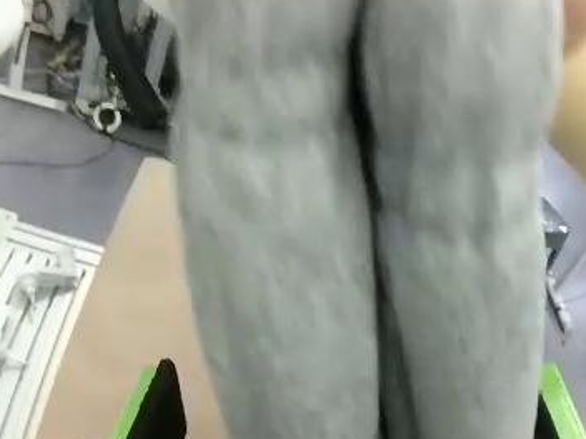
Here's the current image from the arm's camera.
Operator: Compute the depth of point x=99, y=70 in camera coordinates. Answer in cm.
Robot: 232.9 cm
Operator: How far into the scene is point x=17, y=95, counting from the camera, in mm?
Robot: 2328 mm
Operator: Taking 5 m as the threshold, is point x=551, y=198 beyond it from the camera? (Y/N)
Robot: N
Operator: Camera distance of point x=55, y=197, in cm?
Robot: 201.0 cm
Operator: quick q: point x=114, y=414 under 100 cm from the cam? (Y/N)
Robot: Y
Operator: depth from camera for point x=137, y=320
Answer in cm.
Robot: 66.3 cm
